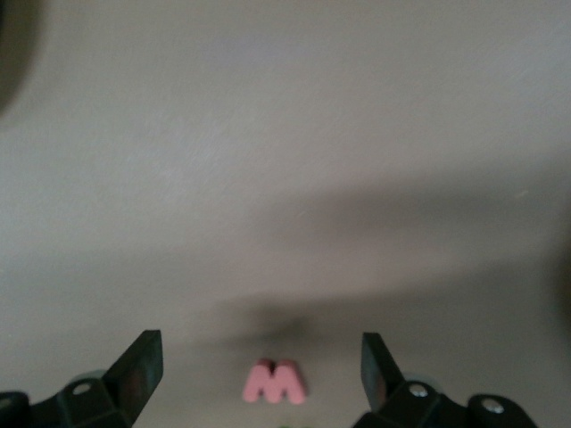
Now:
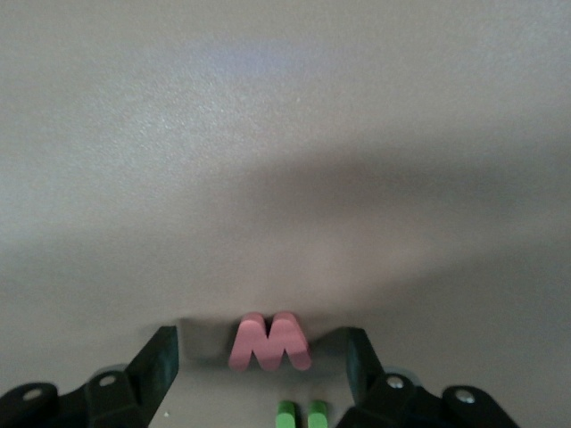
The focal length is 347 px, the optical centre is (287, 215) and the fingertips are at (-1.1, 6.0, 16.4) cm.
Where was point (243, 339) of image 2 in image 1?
[253, 379]
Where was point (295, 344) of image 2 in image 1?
[294, 384]
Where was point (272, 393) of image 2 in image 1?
[272, 421]
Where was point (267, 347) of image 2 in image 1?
[271, 385]
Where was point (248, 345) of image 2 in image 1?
[257, 384]
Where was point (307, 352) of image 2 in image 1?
[302, 391]
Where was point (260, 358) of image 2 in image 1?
[265, 393]
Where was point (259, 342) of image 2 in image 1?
[265, 381]
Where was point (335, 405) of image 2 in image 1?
out of view
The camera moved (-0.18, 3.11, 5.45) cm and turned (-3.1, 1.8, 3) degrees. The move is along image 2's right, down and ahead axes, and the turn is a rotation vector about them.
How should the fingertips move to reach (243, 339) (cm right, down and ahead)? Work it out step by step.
In image 1: (253, 379)
Lens distortion: small
Corrected for the turn = (253, 379) rotated by (3.1, -1.8, -3) degrees = (251, 359)
Disparity in y = 359 - 339 = 20 px
Pixels from centre = 359 - 215 = 144 px
Depth = (focal length * move down - pixels from centre * move ahead) / disparity = (347 * 3.11 - 144 * 5.45) / 20 = (1079.17 - 784.8) / 20 = 294.37 / 20 = 14.7 cm
Right of the camera = (x - centre x) * depth / focal length = (243 - 287) * 14.7 / 347 = -1.9 cm
Down from the camera = (y - centre y) * depth / focal length = (339 - 215) * 14.7 / 347 = 5.3 cm
Offset = (right, down, depth) - fingertips = (-1.9, 5.3, 14.7) - (-1.1, 6.0, 16.4) = (-0.8, -0.7, -1.7) cm
Would the fingertips close on that exact spot? yes
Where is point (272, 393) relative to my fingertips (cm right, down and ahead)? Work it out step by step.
In image 1: (272, 421)
Lens distortion: small
Corrected for the turn = (272, 421) rotated by (3.1, -1.8, -3) degrees = (272, 397)
Disparity in y = 397 - 393 = 4 px, too small to triangulate
Estimated depth ≈ 16.0 cm
Right of the camera = (x - centre x) * depth / focal length = (272 - 287) * 16.0 / 347 = -0.7 cm
Down from the camera = (y - centre y) * depth / focal length = (393 - 215) * 16.0 / 347 = 8.2 cm
Offset = (right, down, depth) - fingertips = (-0.7, 8.2, 16.0) - (-1.1, 6.0, 16.4) = (0.4, 2.2, -0.4) cm
Would the fingertips close on that exact spot? no
